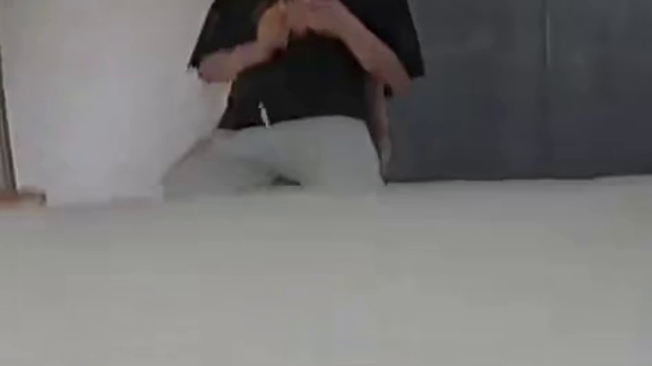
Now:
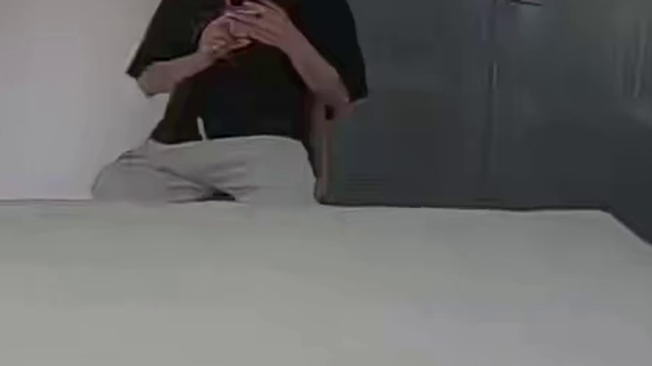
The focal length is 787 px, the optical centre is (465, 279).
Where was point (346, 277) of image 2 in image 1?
[416, 262]
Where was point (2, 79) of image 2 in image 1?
[60, 76]
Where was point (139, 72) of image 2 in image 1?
[198, 64]
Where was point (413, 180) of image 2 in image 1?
[473, 150]
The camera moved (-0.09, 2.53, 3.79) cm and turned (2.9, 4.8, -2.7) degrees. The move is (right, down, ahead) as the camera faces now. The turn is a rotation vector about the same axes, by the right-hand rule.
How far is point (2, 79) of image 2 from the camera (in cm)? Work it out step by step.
Match in image 1: (60, 76)
Lens distortion: too large to triangulate
Estimated depth ≈ 253.4 cm
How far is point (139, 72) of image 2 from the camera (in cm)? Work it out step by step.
Match in image 1: (198, 64)
Lens distortion: too large to triangulate
Estimated depth ≈ 179.4 cm
